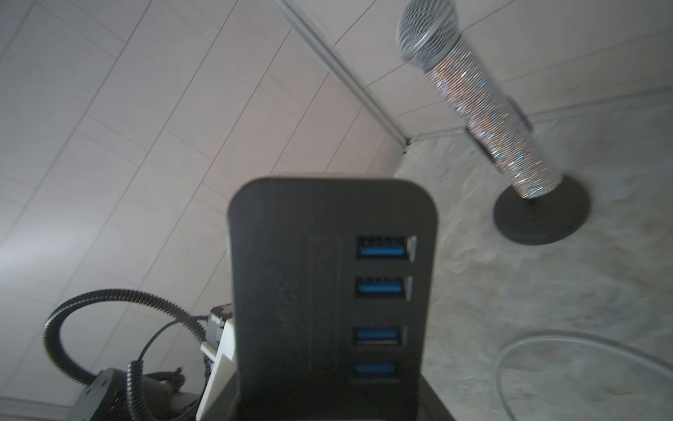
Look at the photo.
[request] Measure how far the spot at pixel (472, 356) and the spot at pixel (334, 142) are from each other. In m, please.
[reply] 0.564 m
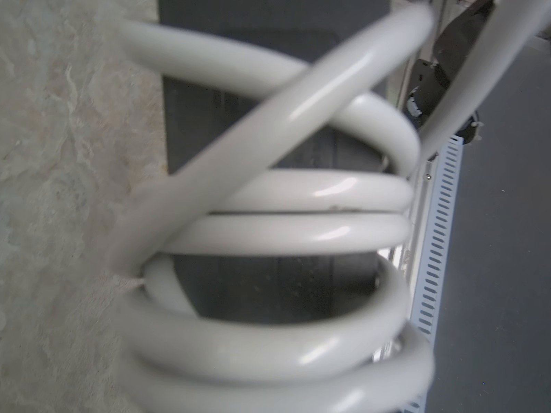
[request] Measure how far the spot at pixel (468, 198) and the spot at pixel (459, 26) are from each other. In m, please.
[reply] 0.242 m
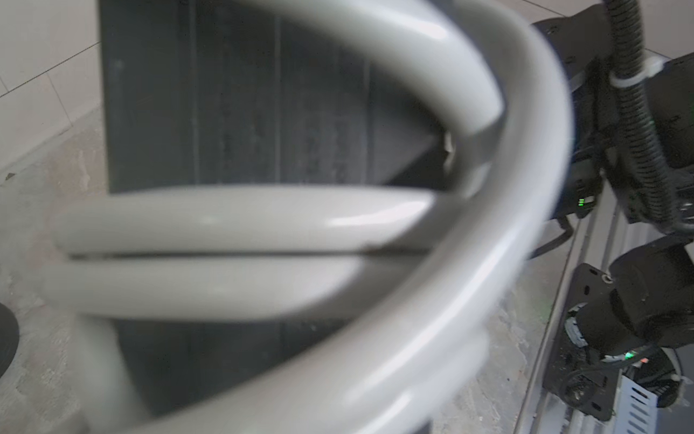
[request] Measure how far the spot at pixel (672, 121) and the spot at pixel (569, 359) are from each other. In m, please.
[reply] 0.320 m
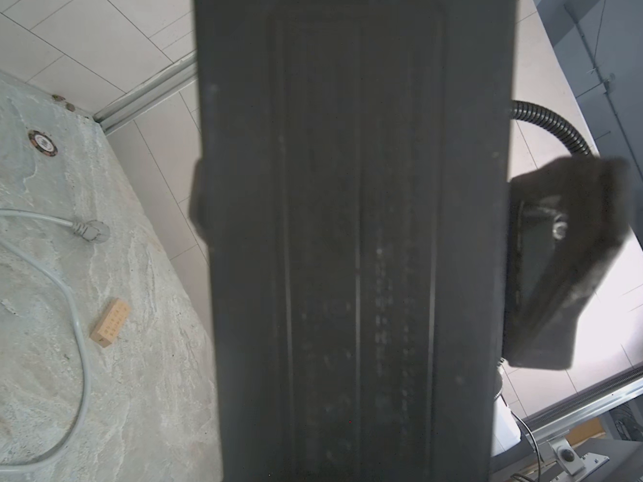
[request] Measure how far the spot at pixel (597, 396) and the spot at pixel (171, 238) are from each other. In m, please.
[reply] 1.037 m
